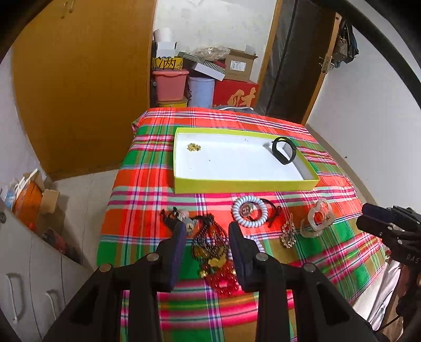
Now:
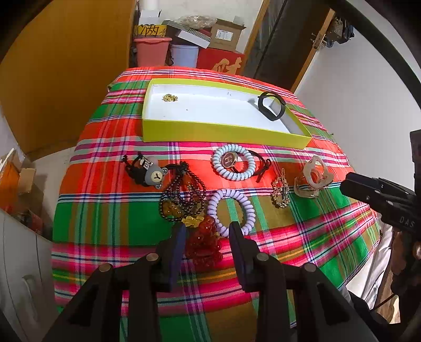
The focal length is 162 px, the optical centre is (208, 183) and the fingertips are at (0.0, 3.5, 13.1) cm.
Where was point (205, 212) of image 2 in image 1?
[226, 254]
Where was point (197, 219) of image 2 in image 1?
[220, 260]
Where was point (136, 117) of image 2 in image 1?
[166, 168]
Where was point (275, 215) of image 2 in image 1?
[282, 254]
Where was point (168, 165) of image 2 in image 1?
[197, 216]
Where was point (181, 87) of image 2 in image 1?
[203, 136]
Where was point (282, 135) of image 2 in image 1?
[292, 183]
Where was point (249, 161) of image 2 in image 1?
[263, 209]
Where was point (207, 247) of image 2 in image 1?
[227, 281]
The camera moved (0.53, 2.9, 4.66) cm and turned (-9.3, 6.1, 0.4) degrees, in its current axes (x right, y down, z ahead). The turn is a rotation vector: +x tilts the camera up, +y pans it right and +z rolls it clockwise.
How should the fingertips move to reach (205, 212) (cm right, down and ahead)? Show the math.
In image 1: (226, 254)
Lens distortion: too large to triangulate
Depth by eye ≈ 15.6 cm
Right of the camera = (x - centre x) * depth / focal length = (205 - 208) * 15.6 / 162 = -0.3 cm
Down from the camera = (y - centre y) * depth / focal length = (212 - 183) * 15.6 / 162 = 2.8 cm
Offset = (right, down, depth) - fingertips = (-0.3, 2.8, 15.6) - (0.0, 3.5, 13.1) = (-0.3, -0.7, 2.5) cm
Between the fingers? no
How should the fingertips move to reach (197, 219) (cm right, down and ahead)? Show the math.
In image 1: (220, 260)
Lens distortion: too large to triangulate
Depth by eye ≈ 13.8 cm
Right of the camera = (x - centre x) * depth / focal length = (197 - 208) * 13.8 / 162 = -0.9 cm
Down from the camera = (y - centre y) * depth / focal length = (219 - 183) * 13.8 / 162 = 3.1 cm
Offset = (right, down, depth) - fingertips = (-0.9, 3.1, 13.8) - (0.0, 3.5, 13.1) = (-0.9, -0.4, 0.7) cm
Between the fingers? maybe
